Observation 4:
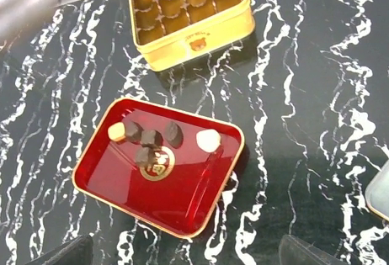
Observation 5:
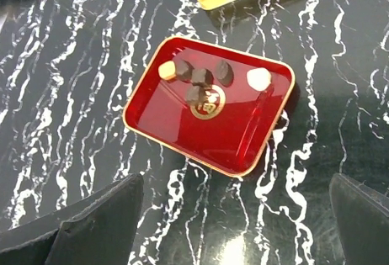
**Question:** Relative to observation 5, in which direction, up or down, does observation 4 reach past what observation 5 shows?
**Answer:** up

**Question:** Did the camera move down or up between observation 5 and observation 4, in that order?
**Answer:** up

